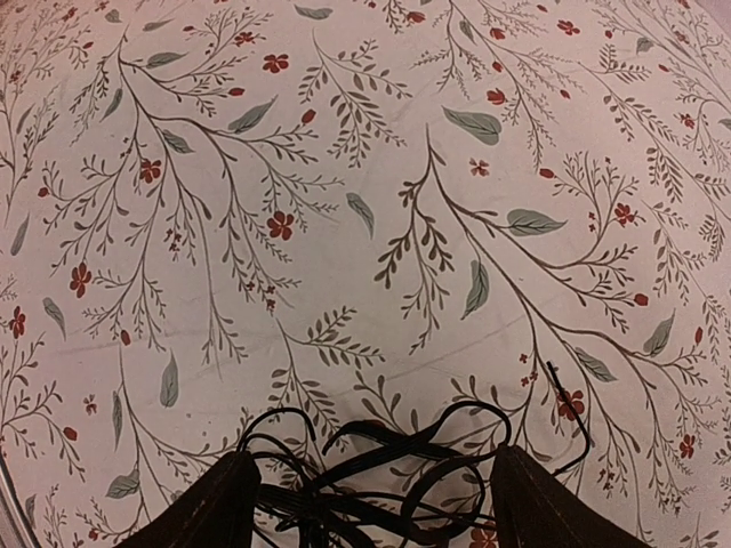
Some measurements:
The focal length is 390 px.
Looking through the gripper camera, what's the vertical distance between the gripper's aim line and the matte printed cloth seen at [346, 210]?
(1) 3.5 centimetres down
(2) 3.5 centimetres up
2
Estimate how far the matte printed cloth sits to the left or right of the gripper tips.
1.1 centimetres to the left
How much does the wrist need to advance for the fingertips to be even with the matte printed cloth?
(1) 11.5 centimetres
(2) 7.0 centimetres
1
